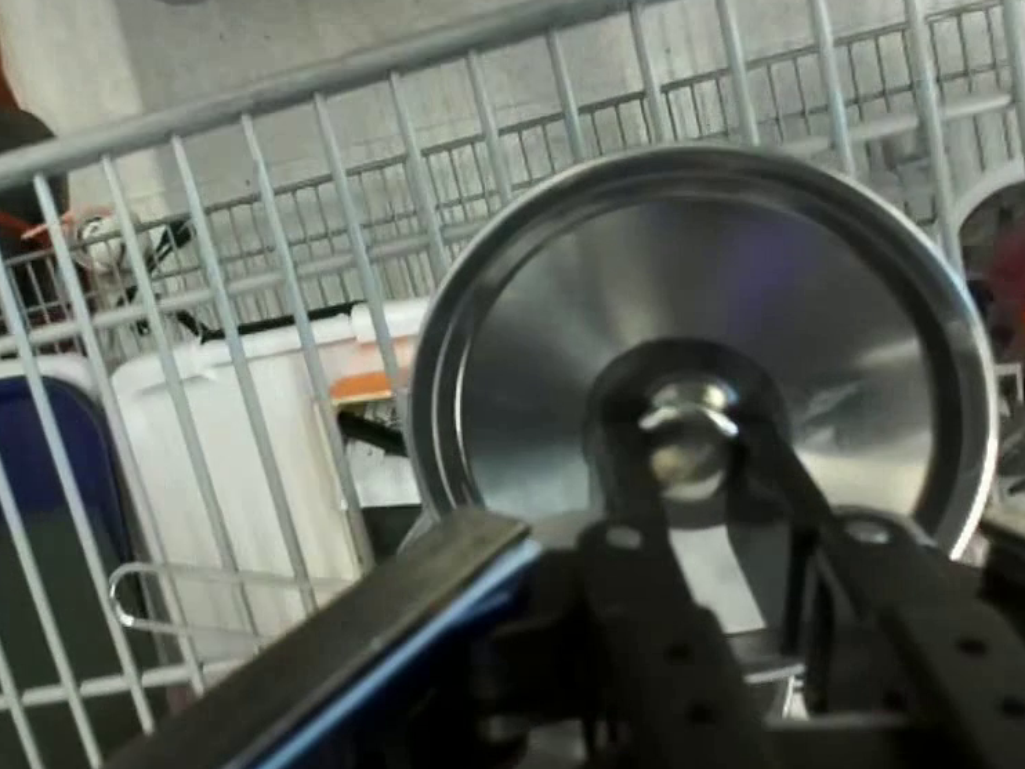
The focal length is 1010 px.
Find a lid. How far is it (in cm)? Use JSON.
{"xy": [680, 246], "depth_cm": 17.9}
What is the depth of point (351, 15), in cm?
97.5
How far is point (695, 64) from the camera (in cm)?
92.4
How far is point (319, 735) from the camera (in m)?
0.092
